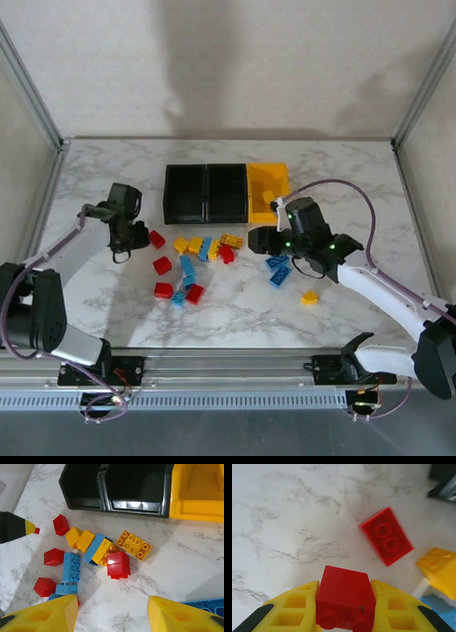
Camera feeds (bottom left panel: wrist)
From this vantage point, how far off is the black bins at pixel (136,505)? 23.8 centimeters
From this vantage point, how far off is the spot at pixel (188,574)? 20.8 centimeters
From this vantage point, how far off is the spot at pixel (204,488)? 22.5 centimeters
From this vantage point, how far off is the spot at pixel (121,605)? 24.6 centimeters
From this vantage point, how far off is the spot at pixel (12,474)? 57.8 centimeters
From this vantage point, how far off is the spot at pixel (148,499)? 27.0 centimeters
